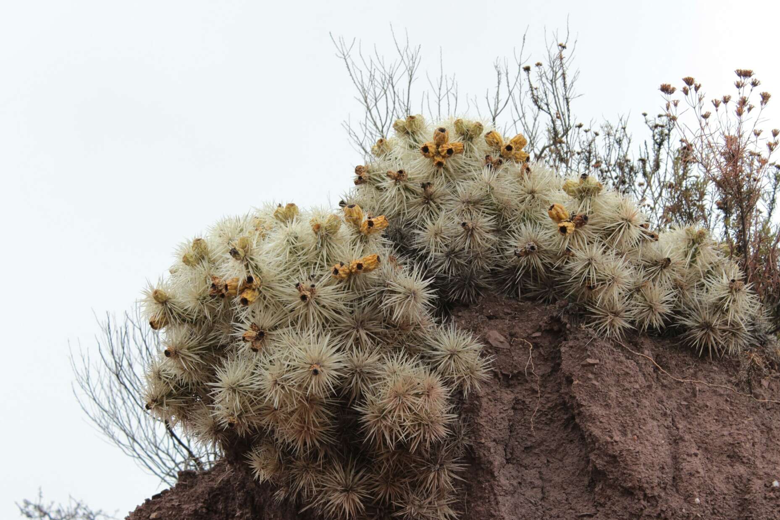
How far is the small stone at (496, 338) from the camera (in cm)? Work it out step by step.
Opposite edges: (487, 332), (508, 348)
Physical size ~ 19.1 cm
Apparent size = sqrt((508 - 487)**2 + (348 - 332)**2) = 26 px
Focal length ~ 810 px
Depth = focal length * physical size / apparent size = 810 * 19.1 / 26 = 595.0 cm
